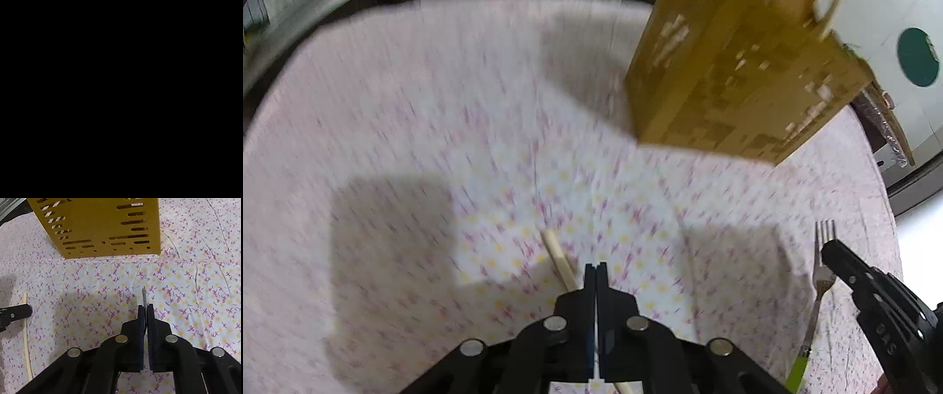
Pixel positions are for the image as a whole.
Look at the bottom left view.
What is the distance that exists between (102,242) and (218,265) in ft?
0.50

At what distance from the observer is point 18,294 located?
220 millimetres

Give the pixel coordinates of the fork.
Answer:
[144,297]

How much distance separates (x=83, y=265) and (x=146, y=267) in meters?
0.09

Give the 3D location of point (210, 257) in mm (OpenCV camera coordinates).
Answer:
(115, -47, 164)

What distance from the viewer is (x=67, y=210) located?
0.14m

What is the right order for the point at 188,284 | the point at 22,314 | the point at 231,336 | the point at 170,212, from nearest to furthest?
the point at 231,336 → the point at 188,284 → the point at 22,314 → the point at 170,212

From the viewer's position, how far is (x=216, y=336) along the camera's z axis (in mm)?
127

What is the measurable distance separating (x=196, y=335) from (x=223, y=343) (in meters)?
0.03

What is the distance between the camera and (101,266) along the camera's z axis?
0.20 m

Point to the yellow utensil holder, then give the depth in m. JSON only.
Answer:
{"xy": [99, 214], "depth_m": 0.145}

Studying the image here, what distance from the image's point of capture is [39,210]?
0.469 ft

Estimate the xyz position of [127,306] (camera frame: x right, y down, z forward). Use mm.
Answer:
(8, 12, 167)

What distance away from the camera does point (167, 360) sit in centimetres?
7.1

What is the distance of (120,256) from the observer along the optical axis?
7.90 inches

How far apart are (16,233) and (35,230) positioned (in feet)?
0.33

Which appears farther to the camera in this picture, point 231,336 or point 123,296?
point 123,296

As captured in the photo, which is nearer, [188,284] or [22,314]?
[188,284]

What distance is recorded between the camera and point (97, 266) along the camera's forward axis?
0.20 metres
